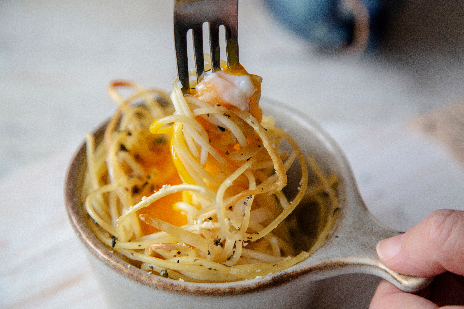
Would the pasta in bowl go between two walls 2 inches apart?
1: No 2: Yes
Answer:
1
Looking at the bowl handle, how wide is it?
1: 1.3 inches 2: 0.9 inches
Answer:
2
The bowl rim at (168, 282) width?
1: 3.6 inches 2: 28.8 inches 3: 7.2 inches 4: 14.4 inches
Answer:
1
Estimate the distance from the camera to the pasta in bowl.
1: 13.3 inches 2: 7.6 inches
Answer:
2
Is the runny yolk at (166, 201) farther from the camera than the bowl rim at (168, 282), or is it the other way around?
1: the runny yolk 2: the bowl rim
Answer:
1
